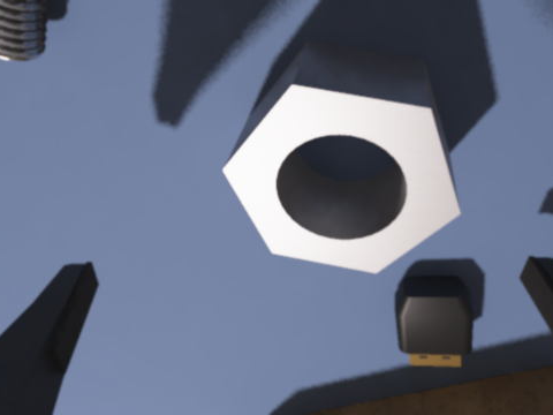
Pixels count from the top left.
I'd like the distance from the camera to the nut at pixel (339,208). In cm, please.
10.3cm
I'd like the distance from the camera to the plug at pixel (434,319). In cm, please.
12.0cm
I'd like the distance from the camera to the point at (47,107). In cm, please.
11.3cm
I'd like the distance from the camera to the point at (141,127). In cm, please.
11.2cm
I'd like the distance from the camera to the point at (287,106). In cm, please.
7.9cm
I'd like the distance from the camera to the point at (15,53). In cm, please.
9.1cm
